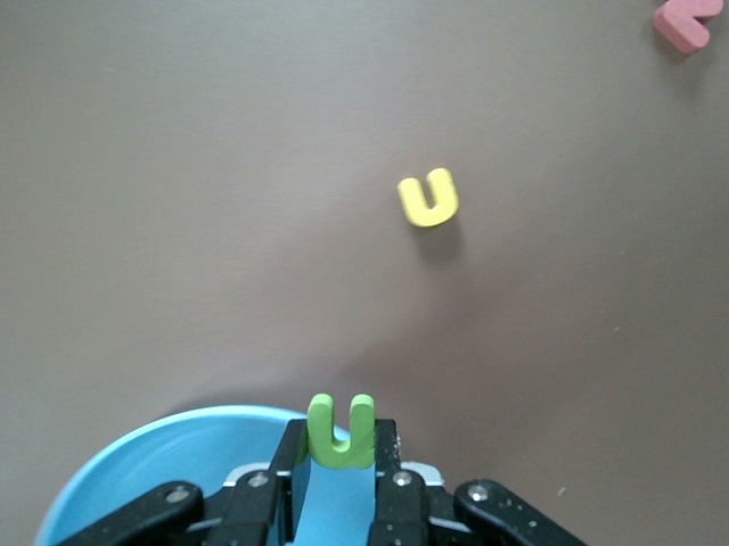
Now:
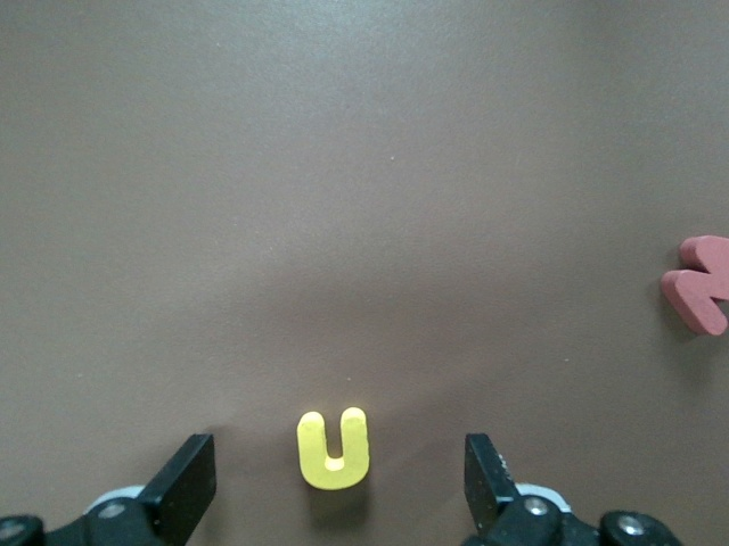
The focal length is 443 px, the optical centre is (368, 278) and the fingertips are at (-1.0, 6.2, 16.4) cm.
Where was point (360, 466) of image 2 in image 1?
[451, 205]
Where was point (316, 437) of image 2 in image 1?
[415, 193]
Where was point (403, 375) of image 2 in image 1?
[468, 138]
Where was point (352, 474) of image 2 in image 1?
[447, 211]
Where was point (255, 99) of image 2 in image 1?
out of view
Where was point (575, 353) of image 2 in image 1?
[593, 94]
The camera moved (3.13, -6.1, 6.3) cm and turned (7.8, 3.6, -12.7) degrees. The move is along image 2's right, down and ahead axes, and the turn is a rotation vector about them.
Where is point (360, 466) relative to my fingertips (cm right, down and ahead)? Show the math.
In image 1: (451, 205)
Lens distortion: small
With the camera's turn undone = (451, 205) rotated by (-7.8, -3.6, 12.7) degrees = (429, 282)
Disparity in y = 282 - 466 = -184 px
Pixels from centre = 282 - 278 = 4 px
Depth = (focal length * move down - pixels from centre * move ahead) / disparity = (443 * (-6.1) - 4 * 6.3) / (-184) = (-2702.3 - 25.2) / (-184) = -2727.5 / (-184) = 14.8 cm
Right of the camera = (x - centre x) * depth / focal length = (360 - 368) * 14.8 / 443 = -0.3 cm
Down from the camera = (y - centre y) * depth / focal length = (466 - 278) * 14.8 / 443 = 6.3 cm
Offset = (right, down, depth) - fingertips = (-0.3, 6.3, 14.8) - (-1.0, 6.2, 16.4) = (0.7, 0.1, -1.6) cm
If I closed now, would that point be between the fingertips? yes
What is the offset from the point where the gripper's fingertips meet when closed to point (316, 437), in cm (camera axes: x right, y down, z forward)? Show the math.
In image 1: (415, 193)
Lens distortion: small
With the camera's turn undone = (415, 193) rotated by (-7.8, -3.6, 12.7) degrees = (397, 263)
Disparity in y = 263 - 437 = -174 px
Pixels from centre = 263 - 278 = -15 px
Depth = (focal length * move down - pixels from centre * move ahead) / disparity = (443 * (-6.1) - (-15) * 6.3) / (-174) = (-2702.3 - (-94.5)) / (-174) = -2607.8 / (-174) = 15.0 cm
Right of the camera = (x - centre x) * depth / focal length = (316 - 368) * 15.0 / 443 = -1.8 cm
Down from the camera = (y - centre y) * depth / focal length = (437 - 278) * 15.0 / 443 = 5.4 cm
Offset = (right, down, depth) - fingertips = (-1.8, 5.4, 15.0) - (-1.0, 6.2, 16.4) = (-0.8, -0.8, -1.4) cm
If I closed now, would that point be between the fingertips? yes
